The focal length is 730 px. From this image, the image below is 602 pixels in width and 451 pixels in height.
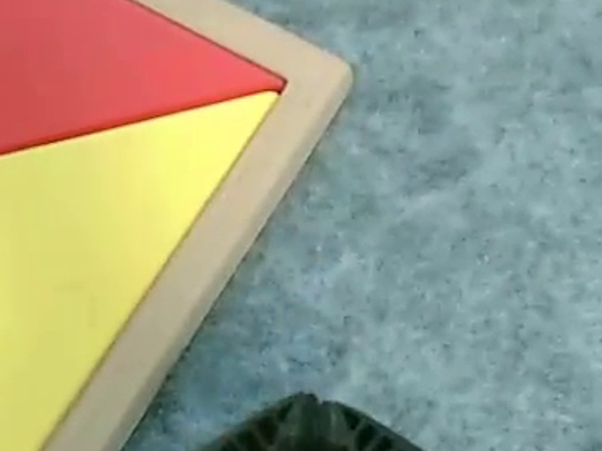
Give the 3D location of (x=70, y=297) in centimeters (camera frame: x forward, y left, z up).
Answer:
(14.6, 4.4, -1.4)

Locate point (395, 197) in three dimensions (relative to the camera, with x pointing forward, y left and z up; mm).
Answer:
(155, -20, 6)

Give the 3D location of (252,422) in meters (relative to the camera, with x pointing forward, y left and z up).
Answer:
(0.114, 0.008, -0.031)

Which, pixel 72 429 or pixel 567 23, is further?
pixel 567 23

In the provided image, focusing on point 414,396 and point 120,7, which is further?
point 120,7

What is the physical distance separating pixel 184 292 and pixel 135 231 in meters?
0.02

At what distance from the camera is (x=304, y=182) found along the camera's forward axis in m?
0.16

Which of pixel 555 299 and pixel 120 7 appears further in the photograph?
pixel 120 7

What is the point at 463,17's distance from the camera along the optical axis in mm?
167

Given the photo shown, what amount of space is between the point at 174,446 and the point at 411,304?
55 mm

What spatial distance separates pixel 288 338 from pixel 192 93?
0.06 metres

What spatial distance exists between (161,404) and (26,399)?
24 mm

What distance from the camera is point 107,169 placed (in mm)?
154

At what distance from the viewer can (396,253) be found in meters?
0.15

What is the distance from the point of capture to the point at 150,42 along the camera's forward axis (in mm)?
163

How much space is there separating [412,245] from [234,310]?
39mm

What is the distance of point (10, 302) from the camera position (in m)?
0.15

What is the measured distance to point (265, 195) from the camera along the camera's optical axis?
0.15 meters

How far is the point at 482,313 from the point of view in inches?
5.70

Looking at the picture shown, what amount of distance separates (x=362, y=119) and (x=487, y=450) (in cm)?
7.5

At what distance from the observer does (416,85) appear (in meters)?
0.16
